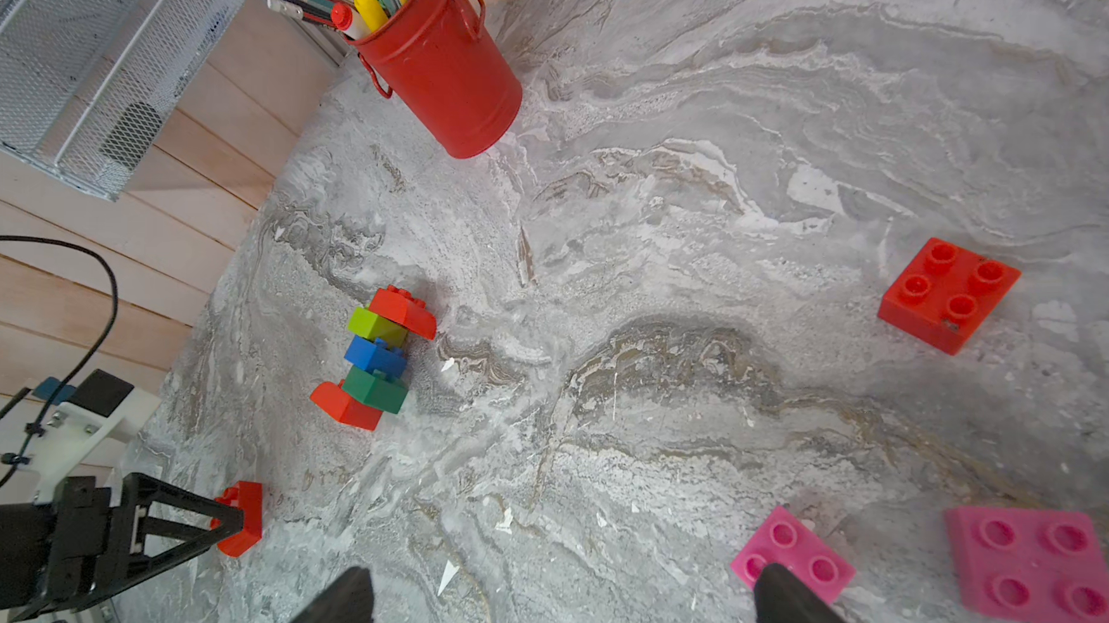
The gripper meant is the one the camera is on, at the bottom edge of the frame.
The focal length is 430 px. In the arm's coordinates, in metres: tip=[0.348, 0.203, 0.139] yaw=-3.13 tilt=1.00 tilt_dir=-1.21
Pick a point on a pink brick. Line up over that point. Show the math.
Pink brick: pixel (1033, 570)
Going straight down, the gripper lands at: (699, 580)
Gap right in the image ≈ 0.111 m
Gap up in the image ≈ 0.006 m
Image right, in the arm's axes = (cos(yaw), sin(yaw)) = (cos(-3.13), sin(-3.13)) = (-1.000, -0.012)
Image up, in the arm's axes = (-sin(yaw), cos(yaw)) = (0.012, -1.000)
Move = gap right · image right + gap up · image up = 0.111 · (-1.000, -0.012) + 0.006 · (0.012, -1.000) = (-0.111, -0.007) m
Goal = tip + move = (0.348, 0.203) + (-0.111, -0.007) = (0.237, 0.196) m
Length of the move = √((-0.111)² + (-0.007)²) = 0.111 m
Lined up before the move (within 0.02 m)? 0.111 ≥ 0.02, so no
